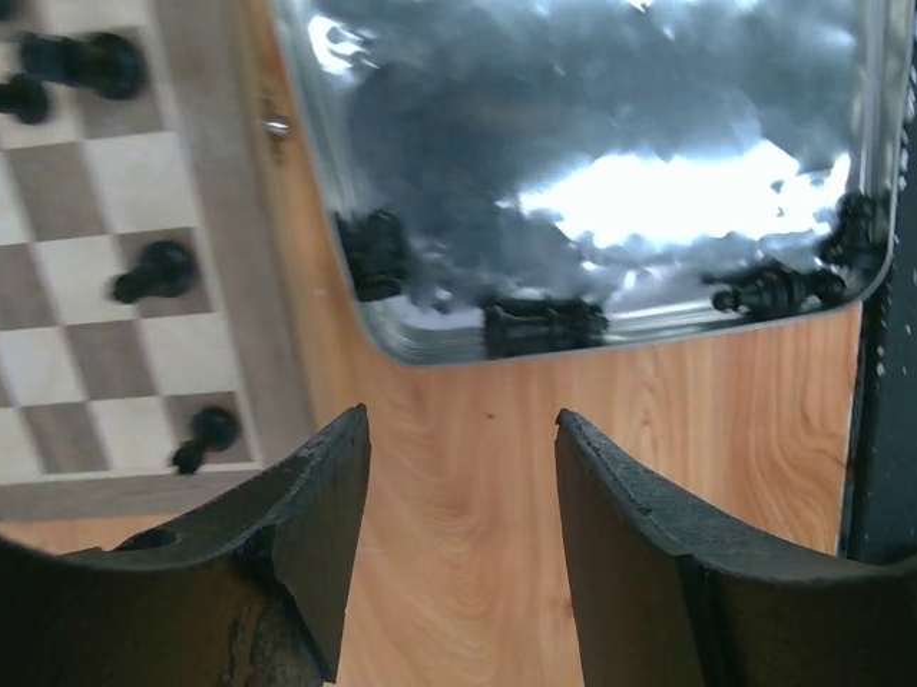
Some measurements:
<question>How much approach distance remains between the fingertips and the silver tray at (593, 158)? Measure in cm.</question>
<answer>~10.3 cm</answer>
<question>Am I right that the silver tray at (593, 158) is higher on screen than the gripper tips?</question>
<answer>Yes</answer>
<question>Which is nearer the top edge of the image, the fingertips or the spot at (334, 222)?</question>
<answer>The spot at (334, 222)</answer>
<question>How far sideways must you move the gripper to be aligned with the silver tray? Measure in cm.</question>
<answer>Right by 4.4 cm</answer>
